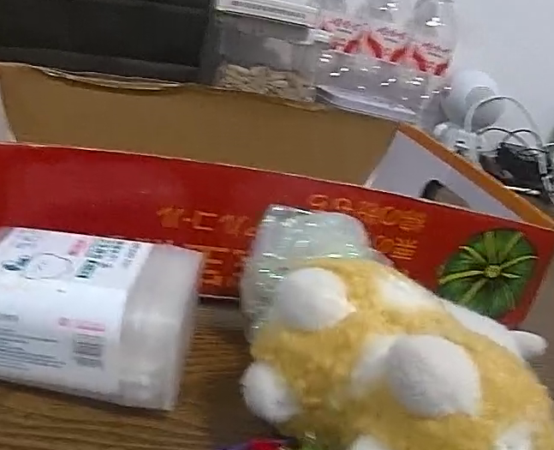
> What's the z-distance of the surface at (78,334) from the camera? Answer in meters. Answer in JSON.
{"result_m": 0.194}
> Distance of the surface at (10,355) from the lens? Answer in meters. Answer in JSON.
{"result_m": 0.195}
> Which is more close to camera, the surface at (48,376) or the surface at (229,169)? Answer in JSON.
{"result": "surface at (48,376)"}
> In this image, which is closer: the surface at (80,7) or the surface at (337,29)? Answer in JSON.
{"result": "surface at (80,7)"}
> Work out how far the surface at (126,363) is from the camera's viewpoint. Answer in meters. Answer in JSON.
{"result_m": 0.197}
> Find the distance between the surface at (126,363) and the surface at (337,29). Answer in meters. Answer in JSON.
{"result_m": 0.613}
